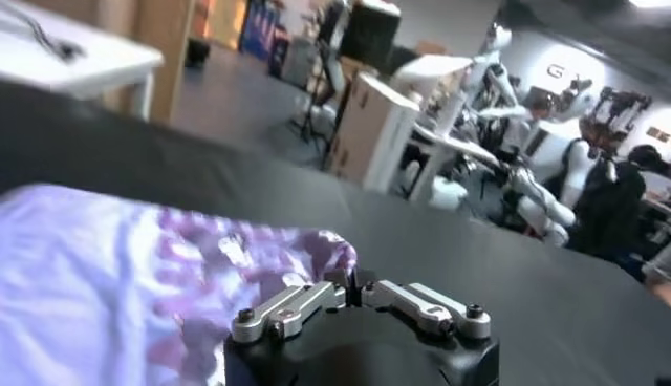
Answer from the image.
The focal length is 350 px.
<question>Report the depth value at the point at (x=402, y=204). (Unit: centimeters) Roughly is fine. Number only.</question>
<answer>61</answer>
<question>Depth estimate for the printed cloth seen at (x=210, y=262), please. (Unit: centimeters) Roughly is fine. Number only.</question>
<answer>29</answer>
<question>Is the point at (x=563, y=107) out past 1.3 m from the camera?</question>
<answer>yes</answer>
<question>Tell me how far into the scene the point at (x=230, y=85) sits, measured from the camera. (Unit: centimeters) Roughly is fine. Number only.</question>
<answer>465</answer>
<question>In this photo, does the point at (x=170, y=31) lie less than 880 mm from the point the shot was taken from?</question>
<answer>no</answer>
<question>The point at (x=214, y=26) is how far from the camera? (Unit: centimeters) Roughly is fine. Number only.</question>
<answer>651</answer>
